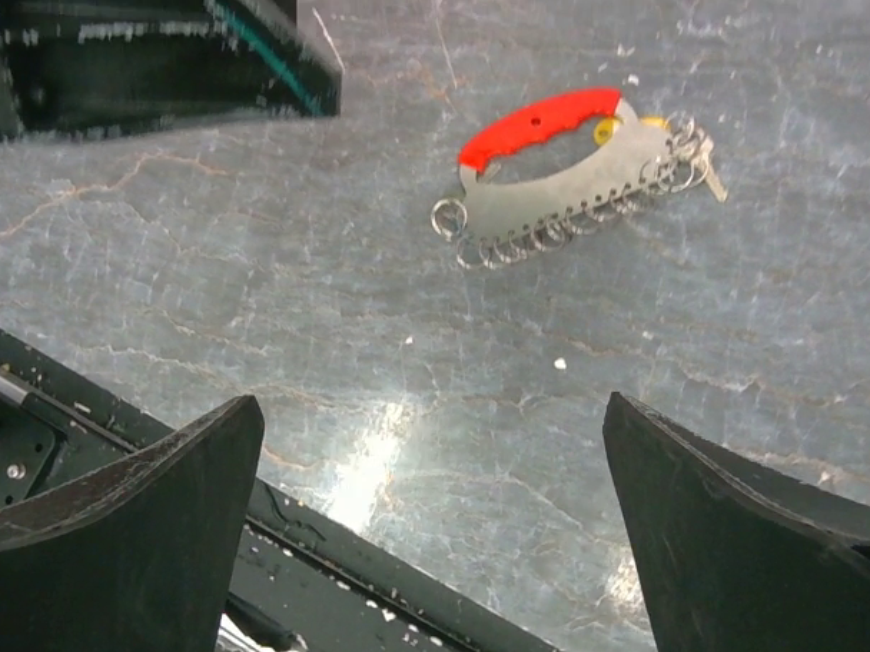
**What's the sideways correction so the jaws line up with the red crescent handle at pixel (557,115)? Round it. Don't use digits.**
right: eight centimetres

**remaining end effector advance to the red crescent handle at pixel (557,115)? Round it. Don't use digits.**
thirty centimetres

